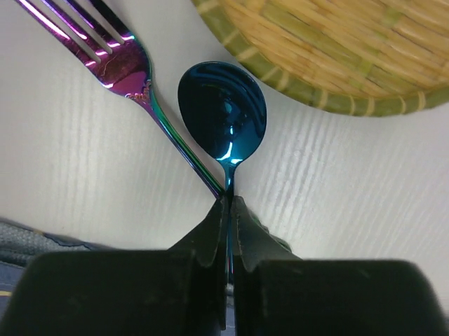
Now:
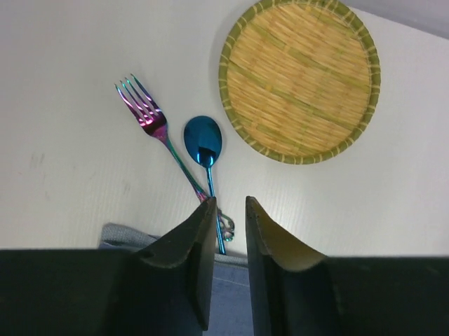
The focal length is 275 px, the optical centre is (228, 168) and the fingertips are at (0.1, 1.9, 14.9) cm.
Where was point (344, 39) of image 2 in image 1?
out of view
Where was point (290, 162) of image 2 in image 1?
[339, 108]
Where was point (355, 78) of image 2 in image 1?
out of view
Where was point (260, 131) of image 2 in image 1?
[271, 25]
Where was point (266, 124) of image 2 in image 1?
[289, 5]
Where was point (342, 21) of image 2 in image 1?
out of view
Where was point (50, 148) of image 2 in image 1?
out of view
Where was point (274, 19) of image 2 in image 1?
out of view
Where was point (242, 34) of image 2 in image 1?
out of view
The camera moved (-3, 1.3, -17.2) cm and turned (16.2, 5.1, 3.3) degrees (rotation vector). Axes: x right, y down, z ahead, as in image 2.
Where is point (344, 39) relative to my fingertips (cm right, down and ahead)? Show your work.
Match in image 1: out of view, so can't triangulate
Depth ~ 29.6 cm
Right of the camera ~ 12.6 cm
Down from the camera ~ -14.1 cm
Offset = (right, down, depth) - fingertips = (12.6, -14.1, 29.6) - (0.1, 1.9, 14.9) = (12.5, -16.0, 14.7) cm
Between the fingers? no
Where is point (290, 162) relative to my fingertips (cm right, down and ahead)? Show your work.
Match in image 1: (339, 108)
Lens distortion: small
With the camera's turn undone = (339, 108) rotated by (-16.2, -5.1, -3.3) degrees = (308, 182)
Disparity in y = 182 - 162 = 20 px
Pixels from centre = 182 - 168 = 14 px
Depth = (focal length * move down - pixels from centre * move ahead) / disparity = (275 * 1.3 - 14 * (-17.2)) / 20 = (357.5 - (-240.8)) / 20 = 598.3 / 20 = 29.9 cm
Right of the camera = (x - centre x) * depth / focal length = (290 - 228) * 29.9 / 275 = 6.7 cm
Down from the camera = (y - centre y) * depth / focal length = (162 - 168) * 29.9 / 275 = -0.7 cm
Offset = (right, down, depth) - fingertips = (6.7, -0.7, 29.9) - (0.1, 1.9, 14.9) = (6.6, -2.6, 15.0) cm
Between the fingers? no
